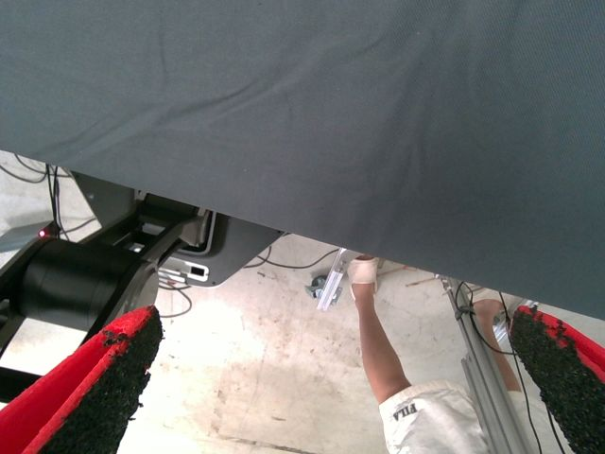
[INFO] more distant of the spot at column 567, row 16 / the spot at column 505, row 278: the spot at column 505, row 278
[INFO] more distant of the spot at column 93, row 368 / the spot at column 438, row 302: the spot at column 438, row 302
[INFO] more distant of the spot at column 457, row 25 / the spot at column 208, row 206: the spot at column 208, row 206
